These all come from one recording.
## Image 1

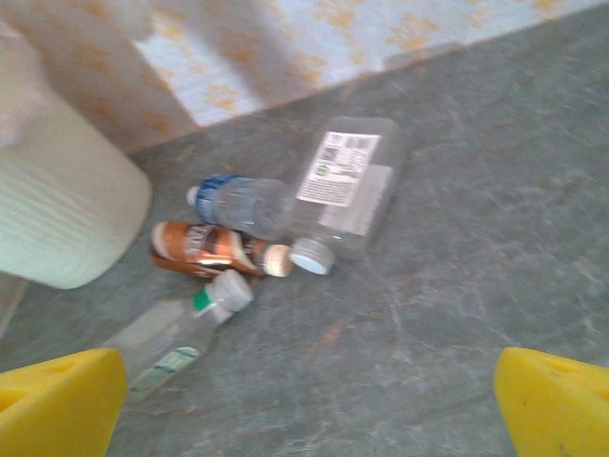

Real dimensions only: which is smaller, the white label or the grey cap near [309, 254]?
grey cap
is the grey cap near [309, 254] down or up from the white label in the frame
down
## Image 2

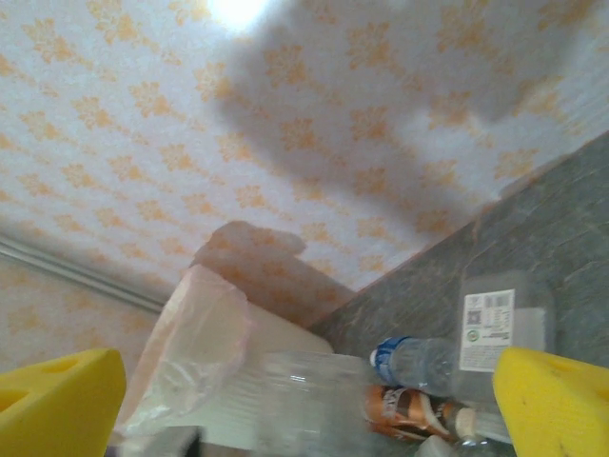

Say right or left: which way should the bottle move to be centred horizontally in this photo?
left
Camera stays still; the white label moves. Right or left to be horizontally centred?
left
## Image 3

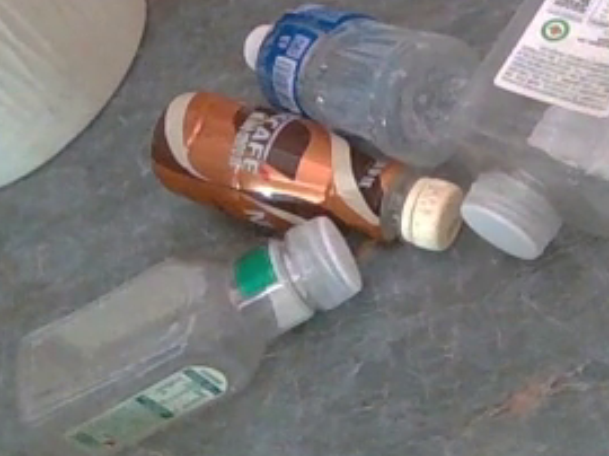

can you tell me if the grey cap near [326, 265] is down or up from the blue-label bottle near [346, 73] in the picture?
down
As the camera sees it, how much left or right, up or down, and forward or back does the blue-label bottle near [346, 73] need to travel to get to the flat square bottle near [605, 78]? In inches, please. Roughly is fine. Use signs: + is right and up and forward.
[+4, +0, -2]
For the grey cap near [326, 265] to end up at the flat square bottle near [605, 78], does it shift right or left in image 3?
right
